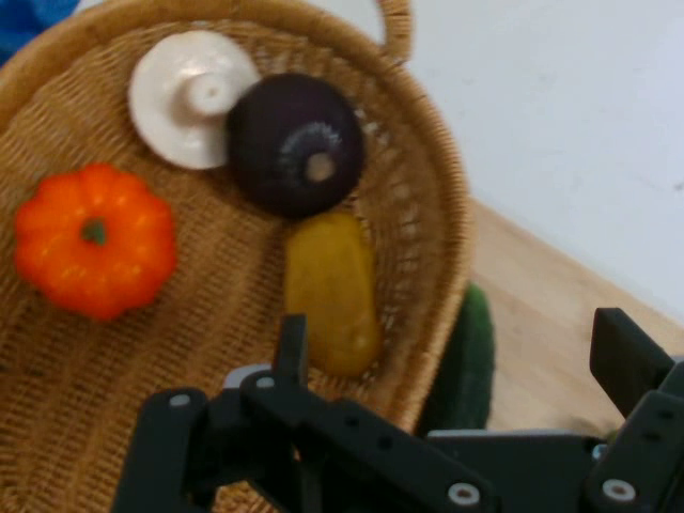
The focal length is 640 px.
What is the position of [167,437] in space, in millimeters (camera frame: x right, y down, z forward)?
(-31, 33, 116)

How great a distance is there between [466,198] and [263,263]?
12.8cm

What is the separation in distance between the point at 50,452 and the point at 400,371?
0.190 meters

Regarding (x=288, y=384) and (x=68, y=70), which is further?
(x=68, y=70)

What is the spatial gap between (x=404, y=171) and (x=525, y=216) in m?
0.103

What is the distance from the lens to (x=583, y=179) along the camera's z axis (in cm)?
45.1

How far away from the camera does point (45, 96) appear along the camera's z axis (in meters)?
0.363

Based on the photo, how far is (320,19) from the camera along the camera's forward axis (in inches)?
14.56

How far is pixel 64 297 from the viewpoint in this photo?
32.7 cm

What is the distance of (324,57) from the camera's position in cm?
38.6

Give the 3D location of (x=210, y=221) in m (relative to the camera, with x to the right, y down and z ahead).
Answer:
(-0.081, -0.021, 0.395)

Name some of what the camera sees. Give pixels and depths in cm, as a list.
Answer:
- white mushroom (187, 98): 35.1 cm
- pumpkin (94, 241): 32.9 cm
- dark purple onion (297, 143): 33.9 cm
- basket wall (445, 223): 35.8 cm

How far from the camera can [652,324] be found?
1.377 ft

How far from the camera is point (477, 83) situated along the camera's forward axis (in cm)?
46.2

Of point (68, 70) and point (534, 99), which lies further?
point (534, 99)

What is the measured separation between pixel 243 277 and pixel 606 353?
0.817ft

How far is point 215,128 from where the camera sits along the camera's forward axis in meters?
0.372

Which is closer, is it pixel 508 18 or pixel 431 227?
pixel 431 227
